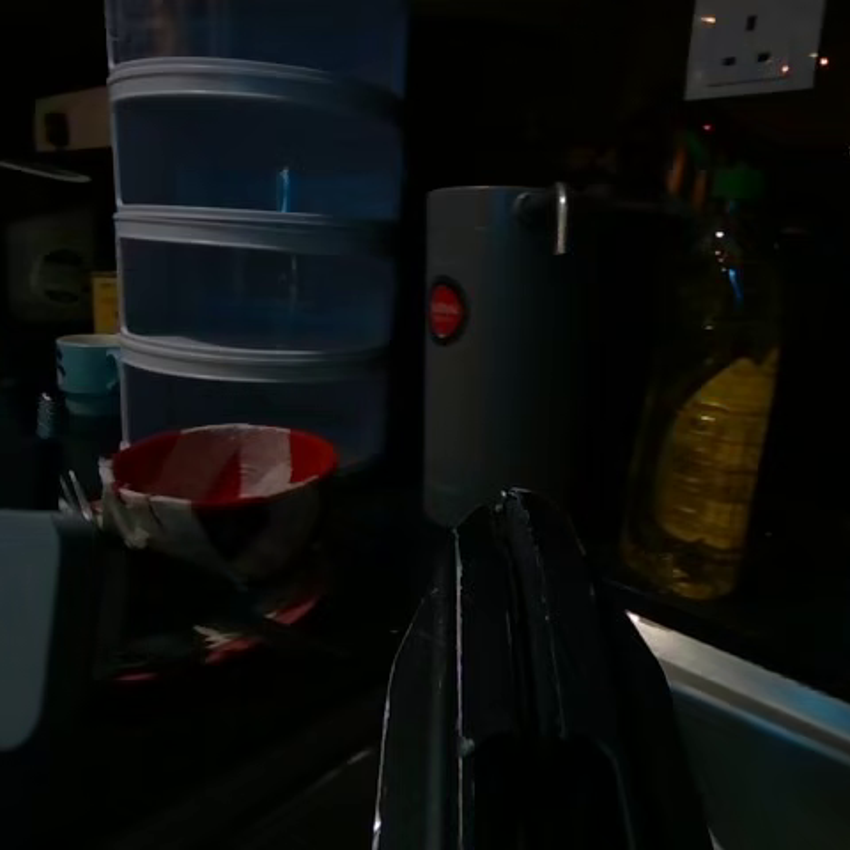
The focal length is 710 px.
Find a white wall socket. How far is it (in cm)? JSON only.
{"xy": [751, 45], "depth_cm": 44.5}
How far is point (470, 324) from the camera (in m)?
0.472
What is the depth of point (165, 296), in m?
0.564
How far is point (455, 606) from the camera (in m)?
0.079
